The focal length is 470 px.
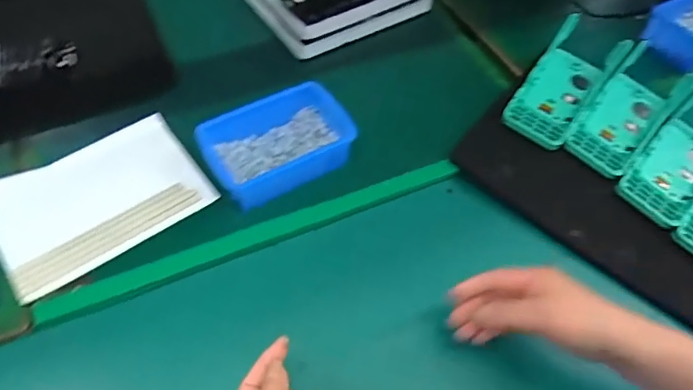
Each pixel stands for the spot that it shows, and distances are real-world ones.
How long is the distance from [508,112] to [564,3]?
0.26m

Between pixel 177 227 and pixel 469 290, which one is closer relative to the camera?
pixel 469 290

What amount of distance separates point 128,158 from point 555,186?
1.584 ft

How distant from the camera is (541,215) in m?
0.52

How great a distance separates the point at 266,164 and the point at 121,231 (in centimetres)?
16.1

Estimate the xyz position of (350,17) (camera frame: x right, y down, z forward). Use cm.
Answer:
(0.5, -23.6, 62.6)

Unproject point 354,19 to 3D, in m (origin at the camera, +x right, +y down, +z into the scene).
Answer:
(0.011, -0.235, 0.631)

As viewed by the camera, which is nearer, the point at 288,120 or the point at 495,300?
the point at 495,300

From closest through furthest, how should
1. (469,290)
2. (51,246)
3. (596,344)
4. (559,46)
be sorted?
1. (596,344)
2. (469,290)
3. (51,246)
4. (559,46)

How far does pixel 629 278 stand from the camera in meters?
0.49

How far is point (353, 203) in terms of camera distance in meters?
0.52

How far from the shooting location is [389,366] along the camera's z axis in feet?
1.63

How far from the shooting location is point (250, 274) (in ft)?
1.65

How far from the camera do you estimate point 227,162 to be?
1.653ft

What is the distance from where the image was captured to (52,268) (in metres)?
0.45

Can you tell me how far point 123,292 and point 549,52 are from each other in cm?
57.4

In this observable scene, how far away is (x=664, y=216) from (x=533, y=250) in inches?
5.94

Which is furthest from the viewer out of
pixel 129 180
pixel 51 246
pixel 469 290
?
pixel 129 180

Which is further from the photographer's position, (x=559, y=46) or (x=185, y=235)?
(x=559, y=46)

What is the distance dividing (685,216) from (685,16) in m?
0.37

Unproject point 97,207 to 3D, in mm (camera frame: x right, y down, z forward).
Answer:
(-264, 13, 500)

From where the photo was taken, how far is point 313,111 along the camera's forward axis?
0.54 metres

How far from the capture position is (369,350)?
0.50 meters
